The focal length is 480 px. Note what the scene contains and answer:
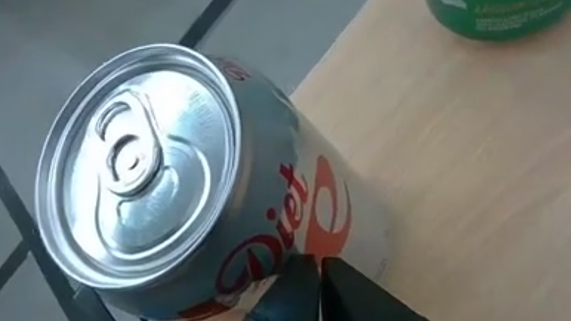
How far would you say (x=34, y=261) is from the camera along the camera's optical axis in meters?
1.611

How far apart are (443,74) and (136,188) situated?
0.489 feet

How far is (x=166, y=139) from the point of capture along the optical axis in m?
0.105

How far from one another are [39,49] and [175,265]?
212.4 cm

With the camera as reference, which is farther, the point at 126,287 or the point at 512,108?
the point at 512,108

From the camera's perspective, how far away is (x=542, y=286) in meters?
0.168

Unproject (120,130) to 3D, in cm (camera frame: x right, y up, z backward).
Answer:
(-3.8, 0.7, -11.0)

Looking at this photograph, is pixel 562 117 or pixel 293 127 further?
pixel 562 117

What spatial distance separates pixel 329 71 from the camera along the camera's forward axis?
0.749 feet

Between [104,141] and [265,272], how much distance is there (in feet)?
0.159

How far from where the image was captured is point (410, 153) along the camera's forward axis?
202 mm

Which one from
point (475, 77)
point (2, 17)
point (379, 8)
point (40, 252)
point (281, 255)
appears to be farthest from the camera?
point (2, 17)

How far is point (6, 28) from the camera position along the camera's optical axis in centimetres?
205.3

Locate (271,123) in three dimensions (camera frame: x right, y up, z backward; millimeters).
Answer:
(-3, 8, -106)

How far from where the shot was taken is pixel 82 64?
1800 millimetres

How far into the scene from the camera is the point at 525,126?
0.187 m

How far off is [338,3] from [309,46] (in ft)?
0.488

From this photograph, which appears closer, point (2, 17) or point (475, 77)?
point (475, 77)

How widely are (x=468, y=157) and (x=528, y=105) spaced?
1.18 inches

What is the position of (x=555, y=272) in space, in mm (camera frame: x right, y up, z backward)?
(95, -40, -168)

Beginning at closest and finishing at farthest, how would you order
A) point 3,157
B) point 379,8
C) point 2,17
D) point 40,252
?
point 379,8, point 40,252, point 3,157, point 2,17

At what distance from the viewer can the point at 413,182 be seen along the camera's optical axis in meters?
0.197

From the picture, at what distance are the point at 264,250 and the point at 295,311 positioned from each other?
0.089 ft
